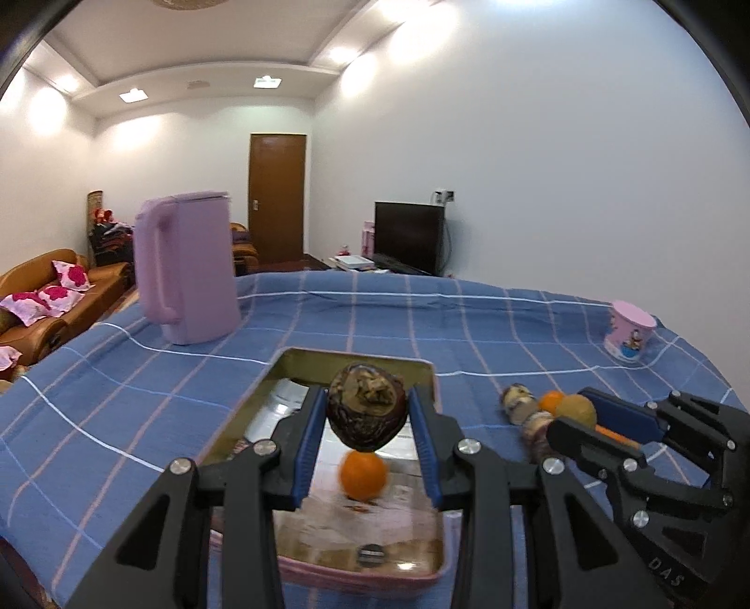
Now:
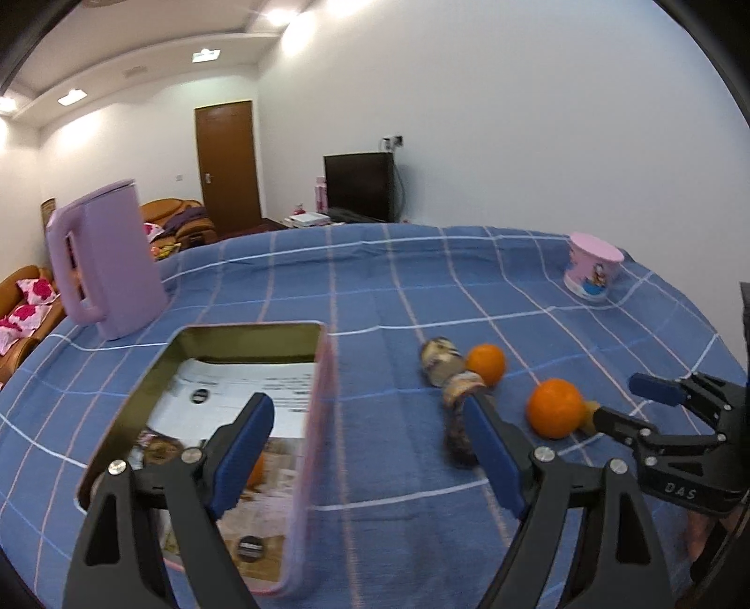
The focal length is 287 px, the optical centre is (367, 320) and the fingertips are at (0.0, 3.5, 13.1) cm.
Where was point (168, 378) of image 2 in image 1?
[266, 394]
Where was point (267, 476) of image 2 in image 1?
[383, 490]
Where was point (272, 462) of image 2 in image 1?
[387, 478]
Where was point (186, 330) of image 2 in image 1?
[290, 351]
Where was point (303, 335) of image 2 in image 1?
[413, 371]
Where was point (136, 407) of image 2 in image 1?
[241, 417]
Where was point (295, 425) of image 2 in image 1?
[403, 448]
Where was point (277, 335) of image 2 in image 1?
[386, 368]
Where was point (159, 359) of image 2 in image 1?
[266, 375]
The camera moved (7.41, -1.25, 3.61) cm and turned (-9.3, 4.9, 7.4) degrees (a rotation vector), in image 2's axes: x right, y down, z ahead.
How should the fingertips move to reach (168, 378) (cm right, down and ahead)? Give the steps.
Same point in image 1: (266, 394)
Lens distortion: too large to triangulate
Depth by eye ≈ 21.1 cm
Right of the camera ≈ -18.0 cm
Down from the camera ≈ 5.2 cm
From the fingertips = (right, down, depth) - fingertips = (-18.0, 5.2, 21.1) - (0.0, 3.5, 13.1) = (-18.0, 1.7, 8.0) cm
Would closing now pinch that exact spot? no
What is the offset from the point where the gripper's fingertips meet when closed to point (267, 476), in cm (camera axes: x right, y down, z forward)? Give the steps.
Same point in image 1: (383, 490)
Lens distortion: too large to triangulate
Depth by eye ≈ 16.0 cm
Right of the camera ≈ -6.5 cm
Down from the camera ≈ 10.2 cm
From the fingertips = (right, down, depth) - fingertips = (-6.5, 10.2, 16.0) - (0.0, 3.5, 13.1) = (-6.5, 6.7, 2.9) cm
Would closing now pinch that exact spot? no
